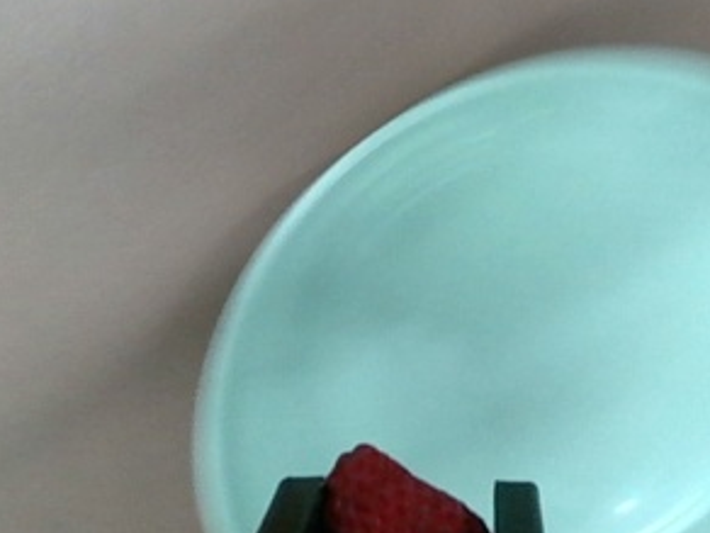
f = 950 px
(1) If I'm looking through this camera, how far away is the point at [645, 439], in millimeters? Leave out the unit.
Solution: 273
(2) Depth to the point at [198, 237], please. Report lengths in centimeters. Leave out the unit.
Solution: 24.8
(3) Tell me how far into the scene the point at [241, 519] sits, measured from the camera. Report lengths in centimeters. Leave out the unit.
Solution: 24.9
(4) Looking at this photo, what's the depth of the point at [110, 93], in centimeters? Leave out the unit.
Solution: 23.5
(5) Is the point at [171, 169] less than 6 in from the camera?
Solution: No
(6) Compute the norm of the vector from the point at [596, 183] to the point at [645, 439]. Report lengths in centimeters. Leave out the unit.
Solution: 8.0
